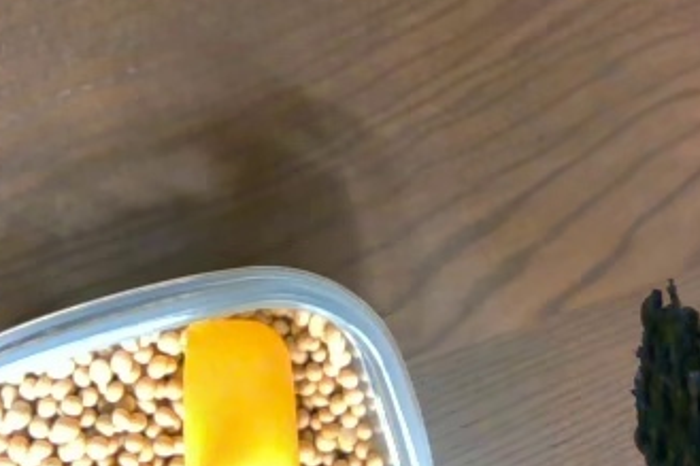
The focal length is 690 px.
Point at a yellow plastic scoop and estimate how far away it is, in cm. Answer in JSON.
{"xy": [239, 369], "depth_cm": 19.6}
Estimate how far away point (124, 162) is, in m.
0.270
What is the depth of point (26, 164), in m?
0.266
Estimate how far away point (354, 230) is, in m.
0.279
